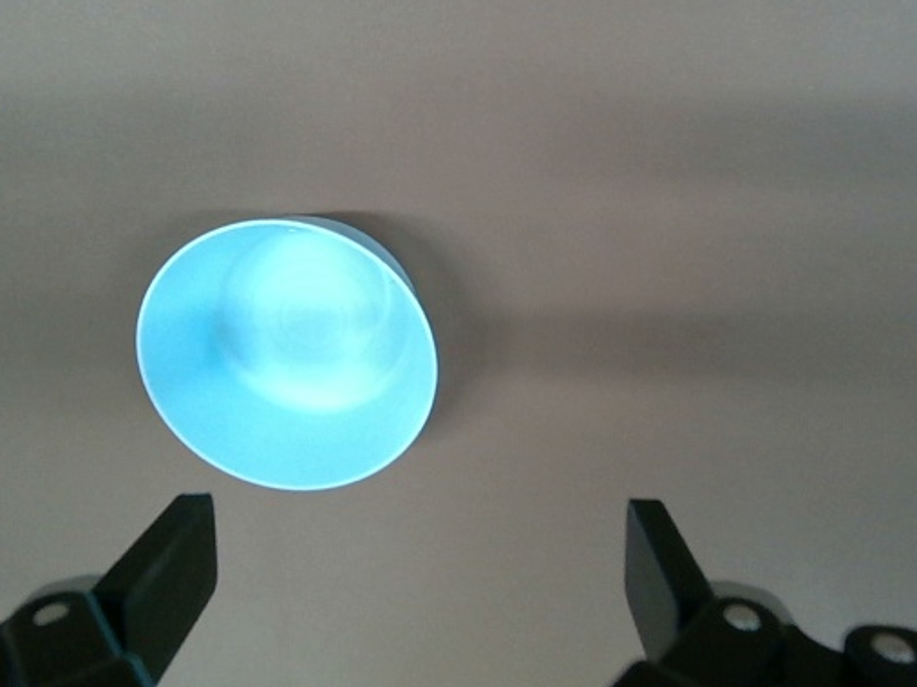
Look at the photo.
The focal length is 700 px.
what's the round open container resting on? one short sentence it's resting on a plain greyish surface.
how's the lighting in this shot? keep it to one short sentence it's a bit dim and uneven, with soft shadows across the surface.
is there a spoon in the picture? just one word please no
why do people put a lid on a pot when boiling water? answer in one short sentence it keeps the heat in so the water boils faster.
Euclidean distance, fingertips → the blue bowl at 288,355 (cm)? About 17.2 cm.
